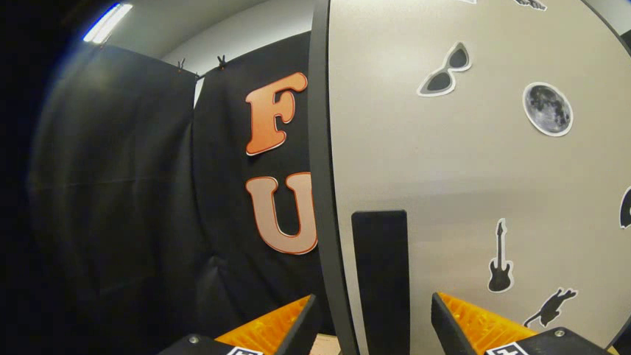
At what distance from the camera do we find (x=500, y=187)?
0.391 ft

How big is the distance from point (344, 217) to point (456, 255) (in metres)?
0.08

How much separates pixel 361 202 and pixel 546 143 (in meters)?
0.14

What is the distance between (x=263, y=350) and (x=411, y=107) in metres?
0.18

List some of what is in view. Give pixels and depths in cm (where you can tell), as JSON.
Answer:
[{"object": "black electric guitar", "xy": [501, 258], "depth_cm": 11.5}, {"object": "dark grey edge band", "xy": [321, 144]}, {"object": "black cat", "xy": [551, 307], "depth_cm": 8.9}, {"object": "grey mottled moon disc", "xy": [548, 109], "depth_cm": 10.2}, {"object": "black rectangular handle strip", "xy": [382, 289]}]

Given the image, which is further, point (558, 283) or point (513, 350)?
point (558, 283)

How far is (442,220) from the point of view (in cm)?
13.5

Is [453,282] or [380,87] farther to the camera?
[380,87]

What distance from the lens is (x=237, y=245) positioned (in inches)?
35.07

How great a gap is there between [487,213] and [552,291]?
98 mm

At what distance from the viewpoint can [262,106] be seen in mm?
886

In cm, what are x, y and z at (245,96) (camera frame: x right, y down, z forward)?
(-31.1, -38.4, 94.1)

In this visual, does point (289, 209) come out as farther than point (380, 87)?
Yes

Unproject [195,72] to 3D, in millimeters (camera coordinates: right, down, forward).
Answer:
(-761, -710, 1180)

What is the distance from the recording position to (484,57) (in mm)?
123

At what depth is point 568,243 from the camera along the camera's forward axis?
3.56 inches

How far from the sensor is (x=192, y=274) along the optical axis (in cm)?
81.8

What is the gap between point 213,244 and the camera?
2.997ft
